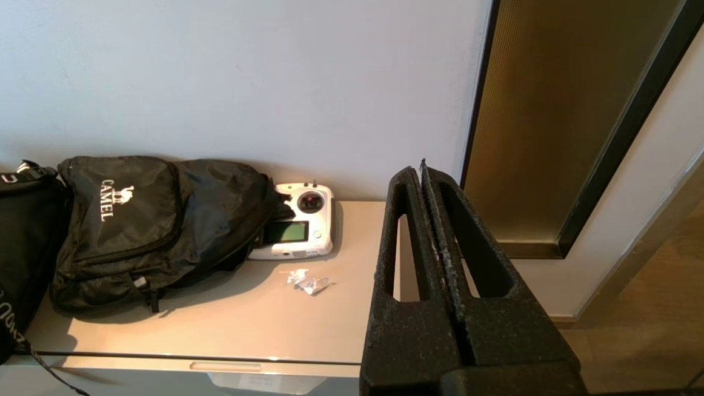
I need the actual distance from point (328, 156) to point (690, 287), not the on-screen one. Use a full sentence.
The distance from point (328, 156) to point (690, 287) is 1.859 m.
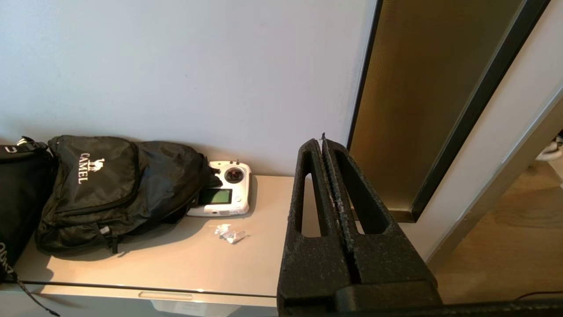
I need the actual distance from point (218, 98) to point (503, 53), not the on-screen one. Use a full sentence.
The distance from point (218, 98) to point (503, 53) is 0.633 m.
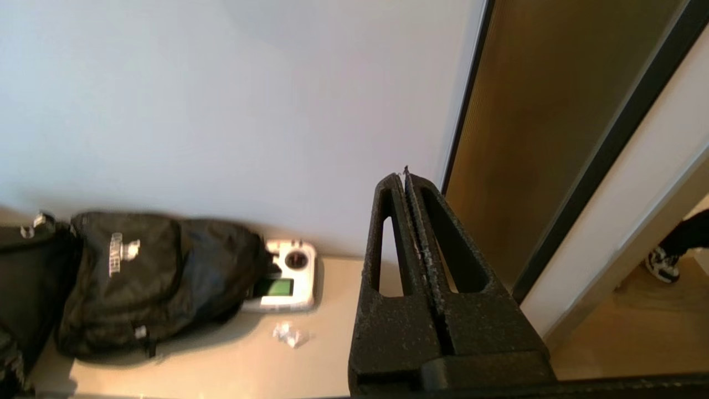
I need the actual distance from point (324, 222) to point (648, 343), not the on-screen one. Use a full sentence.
The distance from point (324, 222) to point (648, 343) is 1.927 m.
